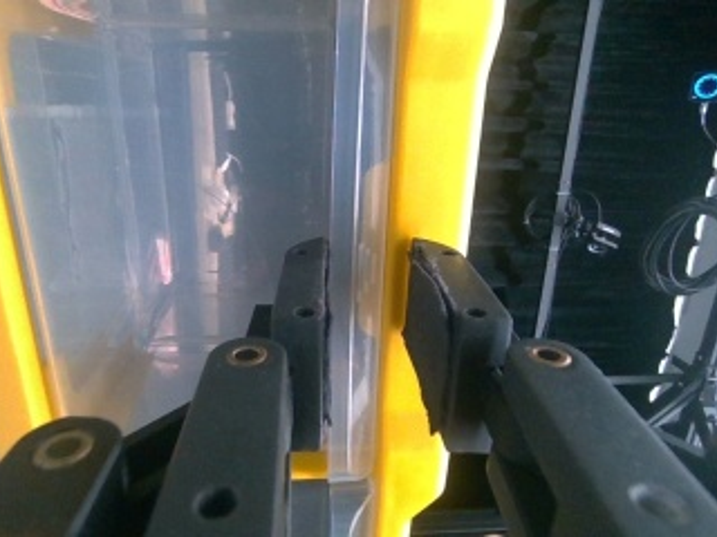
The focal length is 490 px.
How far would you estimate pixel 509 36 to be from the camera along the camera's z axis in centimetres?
197.7

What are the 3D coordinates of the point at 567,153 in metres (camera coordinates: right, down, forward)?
(0.865, -0.478, 2.064)

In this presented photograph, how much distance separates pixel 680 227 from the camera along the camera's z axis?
123.1 cm

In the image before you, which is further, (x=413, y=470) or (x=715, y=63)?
(x=715, y=63)

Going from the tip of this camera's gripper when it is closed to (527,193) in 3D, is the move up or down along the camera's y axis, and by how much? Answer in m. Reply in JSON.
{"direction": "up", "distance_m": 0.326}

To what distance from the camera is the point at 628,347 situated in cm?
238.8

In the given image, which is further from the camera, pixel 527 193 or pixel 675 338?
pixel 675 338

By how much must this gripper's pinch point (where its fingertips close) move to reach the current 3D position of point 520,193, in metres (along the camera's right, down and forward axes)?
(0.685, -0.326, 1.998)

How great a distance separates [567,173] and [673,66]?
0.596 metres

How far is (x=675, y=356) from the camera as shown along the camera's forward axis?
240.3cm

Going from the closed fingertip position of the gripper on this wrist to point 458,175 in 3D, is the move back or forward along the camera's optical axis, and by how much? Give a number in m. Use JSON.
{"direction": "back", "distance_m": 0.021}

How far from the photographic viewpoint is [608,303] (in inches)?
90.73

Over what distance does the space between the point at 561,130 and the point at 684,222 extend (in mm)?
951

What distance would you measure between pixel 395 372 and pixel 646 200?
2.423 meters

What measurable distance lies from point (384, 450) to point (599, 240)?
213.8 centimetres

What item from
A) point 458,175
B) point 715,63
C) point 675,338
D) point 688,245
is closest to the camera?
point 458,175

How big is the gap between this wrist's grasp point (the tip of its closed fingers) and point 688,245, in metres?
1.421

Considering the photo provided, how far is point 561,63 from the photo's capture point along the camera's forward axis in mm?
2018

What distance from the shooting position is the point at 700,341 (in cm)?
132.3

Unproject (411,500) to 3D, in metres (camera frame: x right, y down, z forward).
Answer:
(0.011, 0.051, 0.107)

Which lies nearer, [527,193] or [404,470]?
[404,470]

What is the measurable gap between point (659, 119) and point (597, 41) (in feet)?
1.415

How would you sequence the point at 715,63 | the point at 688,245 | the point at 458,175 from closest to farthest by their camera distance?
the point at 458,175, the point at 688,245, the point at 715,63

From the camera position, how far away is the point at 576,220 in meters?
2.085

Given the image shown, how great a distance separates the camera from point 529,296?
2227 millimetres

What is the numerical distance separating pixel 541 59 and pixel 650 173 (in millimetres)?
685

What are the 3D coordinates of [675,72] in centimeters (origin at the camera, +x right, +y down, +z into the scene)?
(129.4, -80.3, 205.5)
